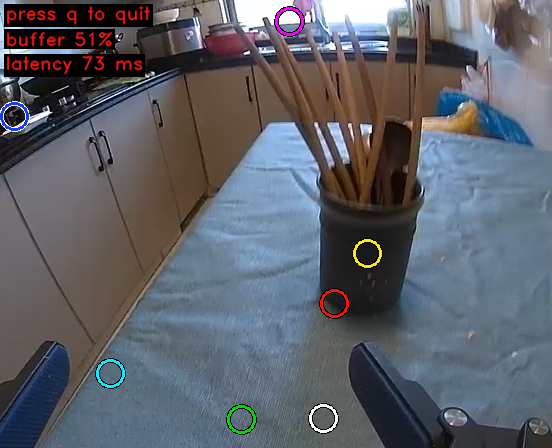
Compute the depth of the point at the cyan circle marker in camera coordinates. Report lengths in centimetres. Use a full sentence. The camera is separated from the point at the cyan circle marker by 22.3 cm.
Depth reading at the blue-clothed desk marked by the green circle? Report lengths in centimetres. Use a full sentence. In camera coordinates, the blue-clothed desk marked by the green circle has a depth of 19.6 cm.
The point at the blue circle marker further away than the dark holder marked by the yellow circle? yes
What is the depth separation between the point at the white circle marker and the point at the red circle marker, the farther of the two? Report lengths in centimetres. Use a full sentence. The point at the red circle marker sits deeper in the scene than the point at the white circle marker, by 8.6 cm.
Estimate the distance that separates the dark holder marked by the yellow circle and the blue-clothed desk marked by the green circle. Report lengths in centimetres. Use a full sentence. A straight line from the dark holder marked by the yellow circle to the blue-clothed desk marked by the green circle would be 14.2 cm long.
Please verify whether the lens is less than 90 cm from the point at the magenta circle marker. no
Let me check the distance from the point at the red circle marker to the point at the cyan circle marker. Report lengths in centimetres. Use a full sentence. The Euclidean distance from the point at the red circle marker to the point at the cyan circle marker measures 19.1 cm.
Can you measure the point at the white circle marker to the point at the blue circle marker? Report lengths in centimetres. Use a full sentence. The distance from the point at the white circle marker to the point at the blue circle marker is 121.1 cm.
